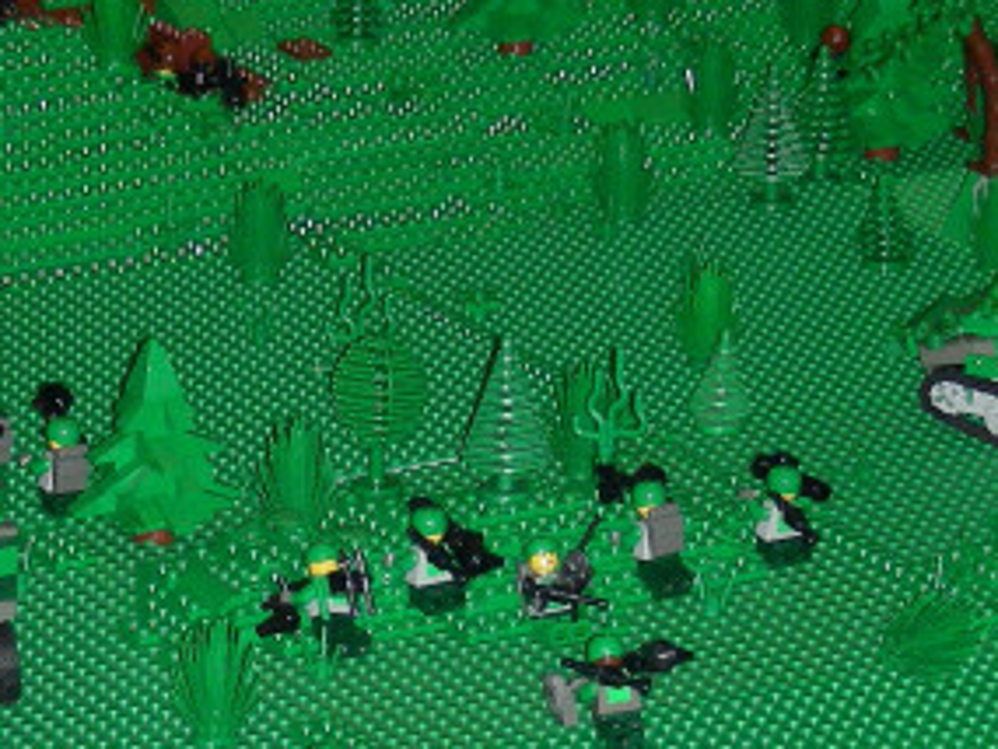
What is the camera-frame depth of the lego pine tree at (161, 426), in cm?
231.7
